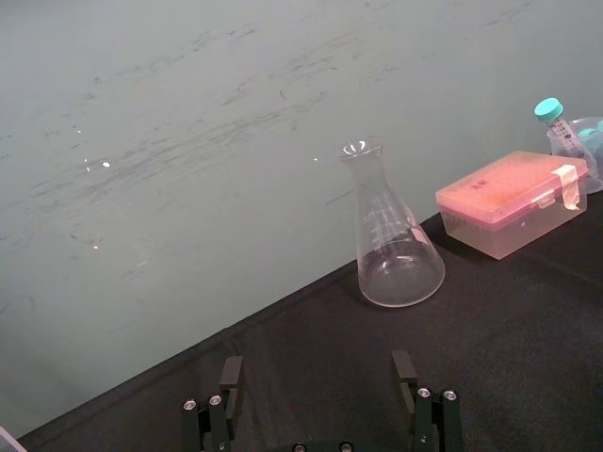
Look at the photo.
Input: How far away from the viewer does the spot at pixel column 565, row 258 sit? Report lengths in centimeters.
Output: 30.2
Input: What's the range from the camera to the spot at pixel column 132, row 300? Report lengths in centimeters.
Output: 60.5
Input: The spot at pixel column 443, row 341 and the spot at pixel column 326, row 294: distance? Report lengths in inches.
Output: 6.1
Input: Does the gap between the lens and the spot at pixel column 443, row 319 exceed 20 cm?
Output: yes
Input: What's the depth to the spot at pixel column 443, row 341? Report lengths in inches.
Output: 11.0
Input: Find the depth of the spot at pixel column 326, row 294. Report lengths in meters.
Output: 0.410
